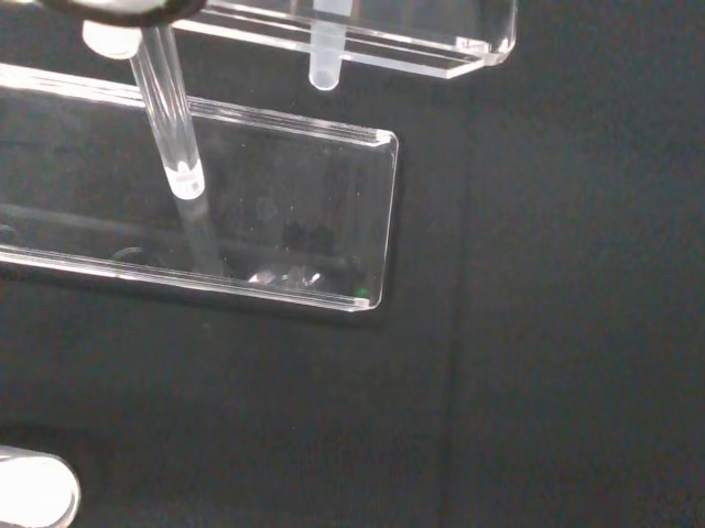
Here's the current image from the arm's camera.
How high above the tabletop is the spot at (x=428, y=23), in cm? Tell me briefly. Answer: Measured up from the tabletop, the spot at (x=428, y=23) is at 18.7 cm.
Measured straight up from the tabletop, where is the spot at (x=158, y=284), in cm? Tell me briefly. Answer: The spot at (x=158, y=284) is 0.0 cm above the tabletop.
